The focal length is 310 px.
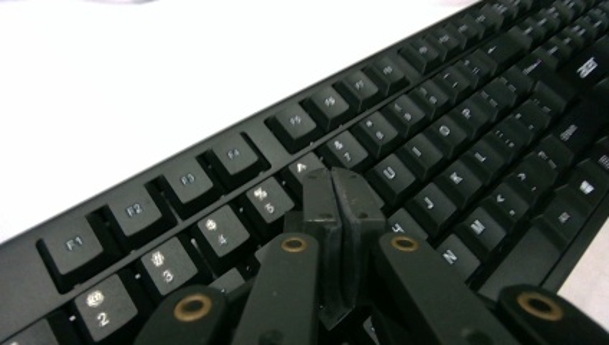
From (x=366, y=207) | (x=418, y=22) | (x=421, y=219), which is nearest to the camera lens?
(x=366, y=207)

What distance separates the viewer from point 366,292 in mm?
79

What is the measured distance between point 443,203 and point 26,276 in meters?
0.140

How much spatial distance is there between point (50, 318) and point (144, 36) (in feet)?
0.461

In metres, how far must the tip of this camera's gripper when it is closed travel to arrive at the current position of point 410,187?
0.034

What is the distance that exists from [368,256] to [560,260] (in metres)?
0.102

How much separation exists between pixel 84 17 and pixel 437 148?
0.633ft

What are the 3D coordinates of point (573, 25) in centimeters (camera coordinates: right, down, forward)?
(17.6, -9.6, 20.3)

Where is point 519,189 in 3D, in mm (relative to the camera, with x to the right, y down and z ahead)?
(92, 7, 132)

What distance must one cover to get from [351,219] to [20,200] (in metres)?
0.126

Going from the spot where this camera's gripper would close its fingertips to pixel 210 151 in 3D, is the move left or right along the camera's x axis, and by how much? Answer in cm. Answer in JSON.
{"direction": "left", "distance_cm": 4.4}

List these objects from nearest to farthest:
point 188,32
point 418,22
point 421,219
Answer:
point 421,219
point 188,32
point 418,22

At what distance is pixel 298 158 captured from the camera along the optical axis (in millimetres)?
121

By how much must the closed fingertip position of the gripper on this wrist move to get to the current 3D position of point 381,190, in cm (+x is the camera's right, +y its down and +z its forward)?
(2.1, 0.0, 1.0)

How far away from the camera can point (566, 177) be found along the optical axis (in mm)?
144

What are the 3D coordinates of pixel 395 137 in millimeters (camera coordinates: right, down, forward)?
(39, -15, 133)

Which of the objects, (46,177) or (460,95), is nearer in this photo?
(46,177)

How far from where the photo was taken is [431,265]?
0.203 feet

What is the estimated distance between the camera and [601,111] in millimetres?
168

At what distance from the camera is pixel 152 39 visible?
167 millimetres

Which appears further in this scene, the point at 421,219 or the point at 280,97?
the point at 280,97

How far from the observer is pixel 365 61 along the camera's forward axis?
154 mm

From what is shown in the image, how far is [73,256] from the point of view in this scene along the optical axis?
3.60 inches

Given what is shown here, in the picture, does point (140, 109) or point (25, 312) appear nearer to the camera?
point (25, 312)

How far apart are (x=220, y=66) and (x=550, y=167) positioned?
0.168 meters

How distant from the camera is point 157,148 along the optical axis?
13.7cm

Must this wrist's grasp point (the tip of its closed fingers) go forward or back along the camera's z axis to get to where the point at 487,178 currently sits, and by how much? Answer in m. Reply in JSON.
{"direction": "forward", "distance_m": 0.019}
